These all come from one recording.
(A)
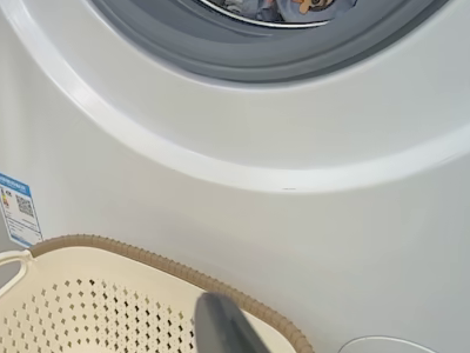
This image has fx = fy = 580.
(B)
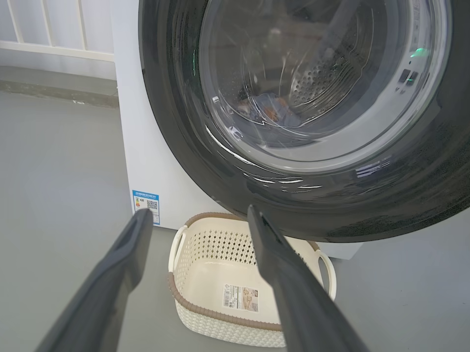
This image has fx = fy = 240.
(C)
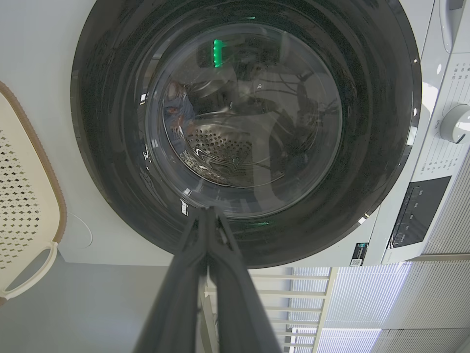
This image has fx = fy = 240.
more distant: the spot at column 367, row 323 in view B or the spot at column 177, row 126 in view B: the spot at column 367, row 323 in view B
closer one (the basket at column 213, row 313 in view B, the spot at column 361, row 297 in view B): the basket at column 213, row 313 in view B
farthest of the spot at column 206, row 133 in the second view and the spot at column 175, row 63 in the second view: the spot at column 206, row 133 in the second view
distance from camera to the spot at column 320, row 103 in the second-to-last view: 431 mm
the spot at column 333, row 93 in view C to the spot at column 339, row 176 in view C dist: 119 mm
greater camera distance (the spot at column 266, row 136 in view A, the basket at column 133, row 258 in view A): the basket at column 133, row 258 in view A
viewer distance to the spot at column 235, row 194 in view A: 452 mm
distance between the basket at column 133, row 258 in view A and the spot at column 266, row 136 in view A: 167 mm
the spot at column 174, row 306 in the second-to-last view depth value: 486 mm
